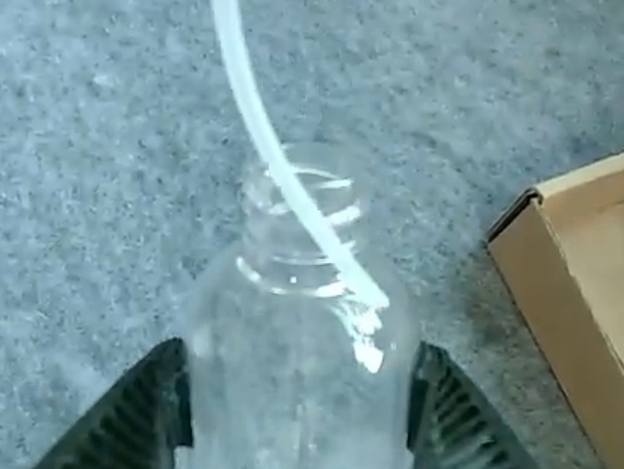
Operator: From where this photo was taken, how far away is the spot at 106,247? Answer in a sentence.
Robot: It's about 0.229 meters away.
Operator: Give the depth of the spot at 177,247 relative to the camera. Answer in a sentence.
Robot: I'd estimate 0.233 meters.
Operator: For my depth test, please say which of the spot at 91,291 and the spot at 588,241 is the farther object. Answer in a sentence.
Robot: The spot at 588,241 lies farther out.
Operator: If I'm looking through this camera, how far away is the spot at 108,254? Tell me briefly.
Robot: Roughly 0.228 meters.
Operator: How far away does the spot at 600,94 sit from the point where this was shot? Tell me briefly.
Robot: Maybe 0.293 meters.
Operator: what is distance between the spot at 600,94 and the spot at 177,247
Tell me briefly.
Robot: Roughly 0.192 meters in a straight line.
